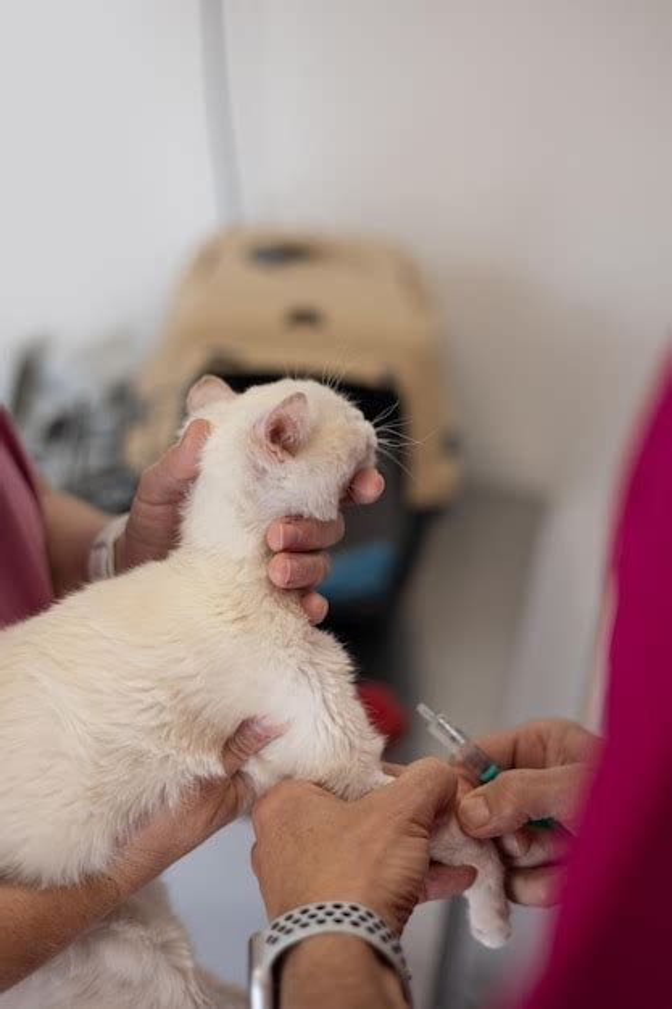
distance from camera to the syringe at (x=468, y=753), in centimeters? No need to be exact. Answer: 77
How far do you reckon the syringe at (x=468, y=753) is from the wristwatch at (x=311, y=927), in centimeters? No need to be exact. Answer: 19
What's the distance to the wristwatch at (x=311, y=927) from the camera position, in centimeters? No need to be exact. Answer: 61
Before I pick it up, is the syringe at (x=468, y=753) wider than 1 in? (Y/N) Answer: N.
